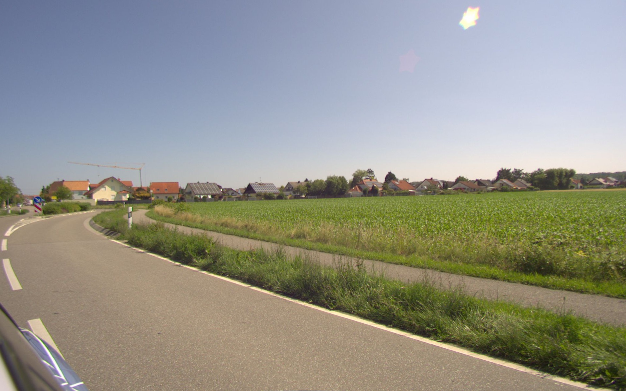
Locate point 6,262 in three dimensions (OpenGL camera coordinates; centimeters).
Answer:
(-709, -156, -766)

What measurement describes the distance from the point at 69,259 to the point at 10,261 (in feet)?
3.91

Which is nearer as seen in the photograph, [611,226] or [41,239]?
[41,239]

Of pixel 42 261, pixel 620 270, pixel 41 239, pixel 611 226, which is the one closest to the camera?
pixel 620 270

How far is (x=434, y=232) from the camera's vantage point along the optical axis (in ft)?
50.2

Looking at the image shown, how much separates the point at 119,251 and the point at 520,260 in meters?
10.5

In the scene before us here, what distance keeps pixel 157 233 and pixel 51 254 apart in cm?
273

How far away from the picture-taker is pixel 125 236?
12846 mm

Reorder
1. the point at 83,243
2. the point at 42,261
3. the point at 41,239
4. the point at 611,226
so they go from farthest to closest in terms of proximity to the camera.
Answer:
the point at 611,226 > the point at 41,239 > the point at 83,243 > the point at 42,261

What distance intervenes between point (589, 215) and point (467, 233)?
13.0m

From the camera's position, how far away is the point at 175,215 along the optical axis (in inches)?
925

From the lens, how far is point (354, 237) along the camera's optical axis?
10948 mm

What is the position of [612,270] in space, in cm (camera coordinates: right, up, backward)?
(590, -144, -630)

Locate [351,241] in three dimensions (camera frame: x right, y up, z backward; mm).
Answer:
(1444, -1520, -10754)

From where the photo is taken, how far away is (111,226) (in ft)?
49.0

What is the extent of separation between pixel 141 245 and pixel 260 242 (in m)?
3.88

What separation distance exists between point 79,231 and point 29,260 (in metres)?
9.12

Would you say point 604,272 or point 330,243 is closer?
point 604,272

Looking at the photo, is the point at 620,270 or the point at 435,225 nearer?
the point at 620,270

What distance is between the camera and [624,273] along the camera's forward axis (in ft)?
20.2

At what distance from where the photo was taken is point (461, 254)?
8.28m

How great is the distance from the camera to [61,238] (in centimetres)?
1267

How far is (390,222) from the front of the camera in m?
20.3
